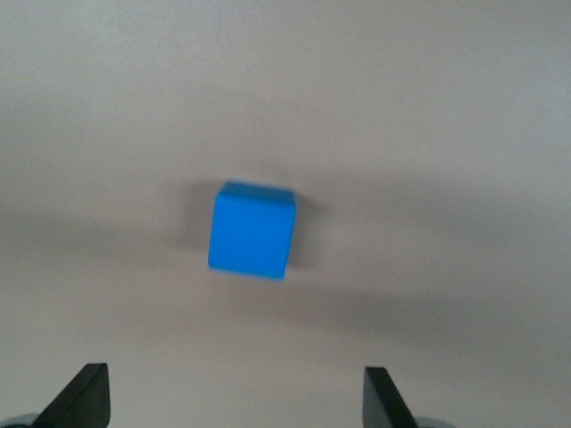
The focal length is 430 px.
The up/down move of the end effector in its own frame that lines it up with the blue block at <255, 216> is 0.05 metres up.
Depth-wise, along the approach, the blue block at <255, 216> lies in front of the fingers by 0.11 metres.
